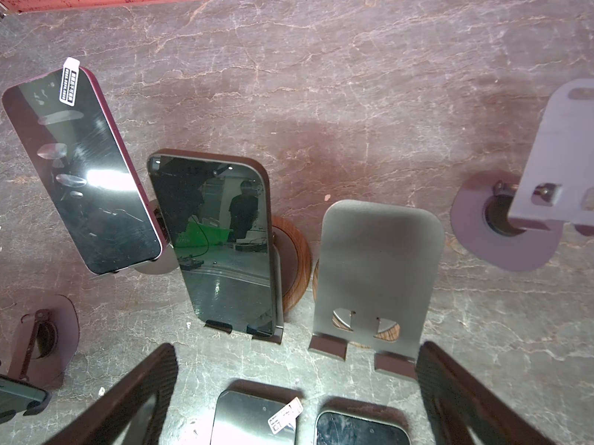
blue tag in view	No
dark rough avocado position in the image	Dark rough avocado not visible
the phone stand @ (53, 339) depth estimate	0.27 m
